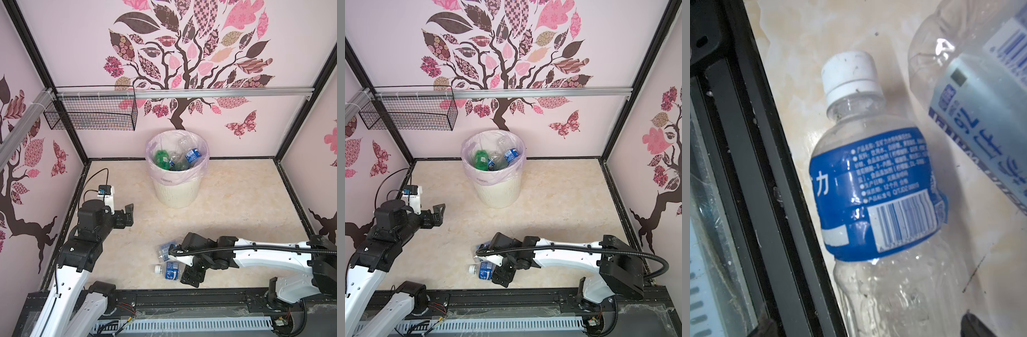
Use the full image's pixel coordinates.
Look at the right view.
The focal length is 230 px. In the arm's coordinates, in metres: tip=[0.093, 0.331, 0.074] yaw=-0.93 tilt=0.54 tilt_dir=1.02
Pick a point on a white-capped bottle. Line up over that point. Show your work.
White-capped bottle: pixel (880, 193)
Where the gripper would land: (885, 280)
Error right in the picture: about 0.007 m, after correcting for the viewing angle (in raw pixels, the point is left of the landing spot)
Error up in the picture: about 0.051 m
Picture right, in the arm's axes = (cos(yaw), sin(yaw)) = (cos(-0.93), sin(-0.93)) = (0.598, -0.802)
Picture up, in the arm's axes = (-sin(yaw), cos(yaw)) = (0.802, 0.598)
Move = error right * picture right + error up * picture up = 0.007 * (0.598, -0.802) + 0.051 * (0.802, 0.598) = (0.045, 0.025) m
Target = tip + move = (0.093, 0.331) + (0.045, 0.025) = (0.138, 0.356) m
Distance to move = sqrt(0.045^2 + 0.025^2) = 0.051 m
Lined up before moving (within 0.02 m)? 0.051 >= 0.02, so no
